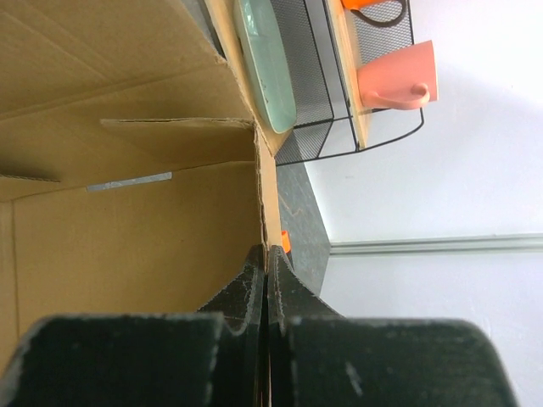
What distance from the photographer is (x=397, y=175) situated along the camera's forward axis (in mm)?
726

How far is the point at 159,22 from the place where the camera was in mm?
100

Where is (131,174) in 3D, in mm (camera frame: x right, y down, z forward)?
(-77, -17, 185)

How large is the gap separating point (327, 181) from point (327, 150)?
0.083m

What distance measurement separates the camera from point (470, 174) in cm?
67.3

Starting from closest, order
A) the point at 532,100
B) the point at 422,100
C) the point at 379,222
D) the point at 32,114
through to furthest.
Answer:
the point at 32,114 < the point at 422,100 < the point at 532,100 < the point at 379,222

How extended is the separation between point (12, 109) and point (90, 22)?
2.67 inches

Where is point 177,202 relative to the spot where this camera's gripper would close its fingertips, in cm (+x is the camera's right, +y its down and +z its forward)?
(-4.9, -2.2, 3.3)

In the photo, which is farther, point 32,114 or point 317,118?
point 317,118

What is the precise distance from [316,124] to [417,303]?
0.431m

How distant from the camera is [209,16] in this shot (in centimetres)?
44.3

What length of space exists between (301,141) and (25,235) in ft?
1.727

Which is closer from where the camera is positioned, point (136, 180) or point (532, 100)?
point (136, 180)

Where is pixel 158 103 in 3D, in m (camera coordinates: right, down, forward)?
(-0.045, -0.041, 0.134)

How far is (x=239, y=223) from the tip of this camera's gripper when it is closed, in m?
0.026

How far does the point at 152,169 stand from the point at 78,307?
91mm

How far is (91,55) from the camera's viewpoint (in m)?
0.108

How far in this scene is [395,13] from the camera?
1.484 feet

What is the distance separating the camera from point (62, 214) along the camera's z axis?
0.656 feet

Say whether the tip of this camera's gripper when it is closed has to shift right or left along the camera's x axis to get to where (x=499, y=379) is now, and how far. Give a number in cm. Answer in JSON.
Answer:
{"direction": "right", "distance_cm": 2.3}

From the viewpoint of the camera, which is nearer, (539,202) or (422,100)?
(422,100)

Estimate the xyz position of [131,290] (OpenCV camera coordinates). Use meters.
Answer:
(-0.077, 0.048, 0.182)

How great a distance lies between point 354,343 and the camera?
0.105ft

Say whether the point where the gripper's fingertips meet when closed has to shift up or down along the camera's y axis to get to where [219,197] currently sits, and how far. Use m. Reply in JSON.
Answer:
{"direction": "up", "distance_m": 0.024}

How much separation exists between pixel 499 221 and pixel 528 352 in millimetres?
273

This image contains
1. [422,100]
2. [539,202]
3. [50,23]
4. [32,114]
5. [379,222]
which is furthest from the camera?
[379,222]

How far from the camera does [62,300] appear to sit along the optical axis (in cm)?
19.2
